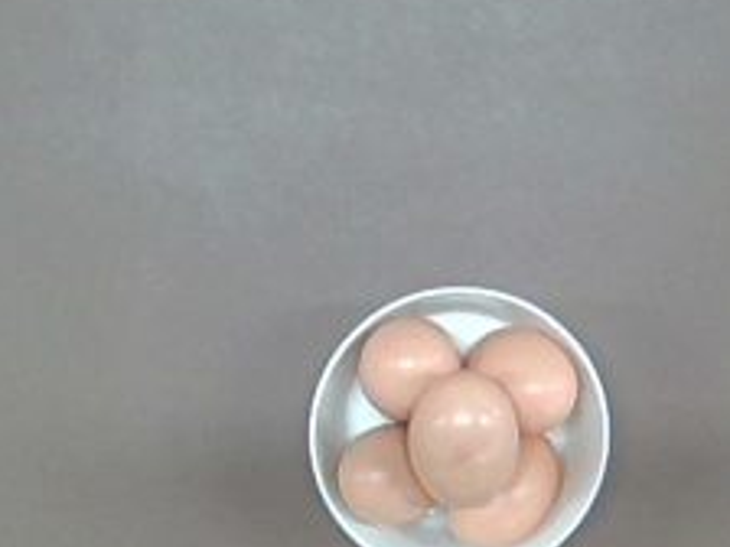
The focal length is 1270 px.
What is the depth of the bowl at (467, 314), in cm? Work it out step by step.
Physical size ~ 12.0 cm
Opposite edges: (311, 434), (607, 434)
Apparent size = 607 - 311 = 296 px
Depth = focal length * physical size / apparent size = 1270 * 12.0 / 296 = 51.5 cm
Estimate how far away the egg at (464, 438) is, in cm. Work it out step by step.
Physical size ~ 5.3 cm
Opposite edges: (464, 372), (464, 506)
Apparent size = 506 - 372 = 134 px
Depth = focal length * physical size / apparent size = 1270 * 5.3 / 134 = 50.2 cm
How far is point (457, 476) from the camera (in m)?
0.488
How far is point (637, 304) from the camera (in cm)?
54.3
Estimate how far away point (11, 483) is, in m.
0.555
